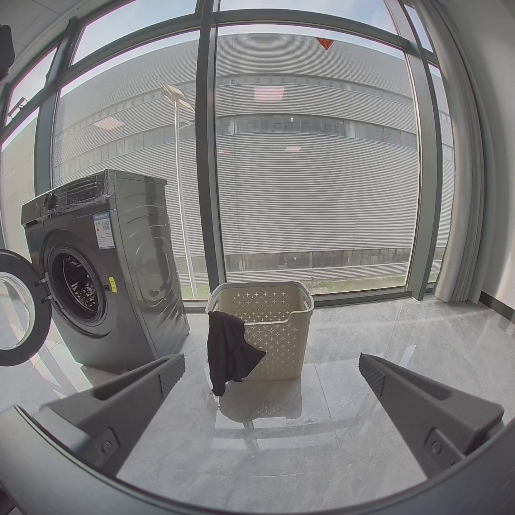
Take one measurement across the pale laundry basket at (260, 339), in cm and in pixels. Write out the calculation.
Real size ~ 42.0 cm
Endpoints: (259, 282), (261, 380)
Apparent size = sqrt((261 - 259)**2 + (380 - 282)**2) = 98 px
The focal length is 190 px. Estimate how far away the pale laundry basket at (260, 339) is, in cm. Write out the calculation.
Depth = focal length * real size / apparent size = 190 * 42.0 / 98 = 81.4 cm
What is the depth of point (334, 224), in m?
1.139
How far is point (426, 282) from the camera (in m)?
1.146
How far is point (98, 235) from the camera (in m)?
0.451
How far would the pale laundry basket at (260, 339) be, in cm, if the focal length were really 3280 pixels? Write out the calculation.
Depth = focal length * real size / apparent size = 3280 * 42.0 / 98 = 1405.7 cm
